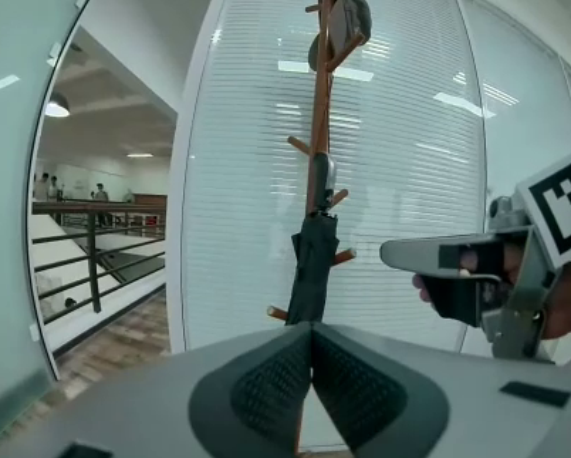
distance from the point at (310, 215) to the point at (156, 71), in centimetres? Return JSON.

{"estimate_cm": 263.5}

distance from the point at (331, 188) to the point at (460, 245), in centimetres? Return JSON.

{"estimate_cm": 21.7}

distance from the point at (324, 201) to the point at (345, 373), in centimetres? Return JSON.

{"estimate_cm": 27.2}

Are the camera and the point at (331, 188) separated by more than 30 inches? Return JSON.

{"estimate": false}

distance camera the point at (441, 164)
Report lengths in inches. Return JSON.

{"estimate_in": 24.2}

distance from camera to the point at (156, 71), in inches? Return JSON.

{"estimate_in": 71.2}

